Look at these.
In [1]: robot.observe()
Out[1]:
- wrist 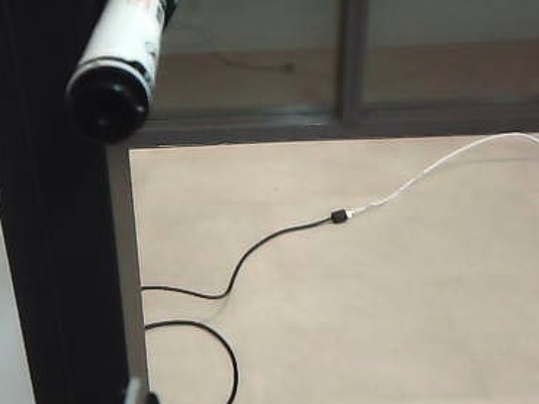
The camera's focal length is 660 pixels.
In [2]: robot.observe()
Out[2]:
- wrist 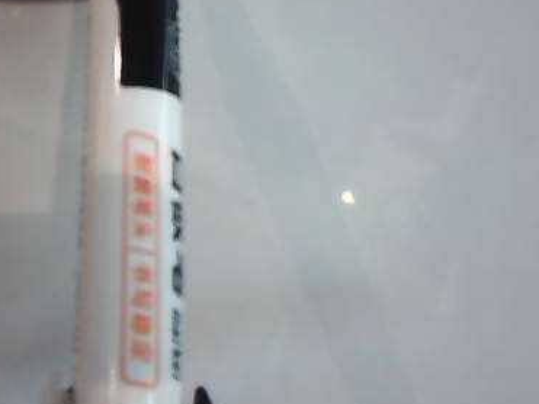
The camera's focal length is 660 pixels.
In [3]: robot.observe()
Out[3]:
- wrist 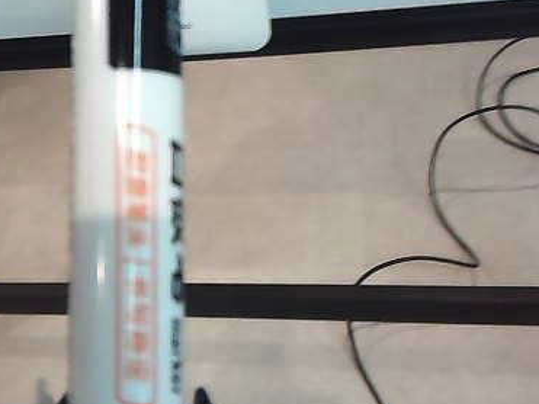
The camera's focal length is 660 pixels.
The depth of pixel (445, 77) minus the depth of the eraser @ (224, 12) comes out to 102 centimetres.
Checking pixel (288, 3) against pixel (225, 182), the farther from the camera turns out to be pixel (225, 182).
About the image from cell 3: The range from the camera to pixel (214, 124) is 148 centimetres.
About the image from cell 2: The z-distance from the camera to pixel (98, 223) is 9 centimetres.
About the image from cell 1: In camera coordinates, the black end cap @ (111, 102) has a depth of 11 centimetres.
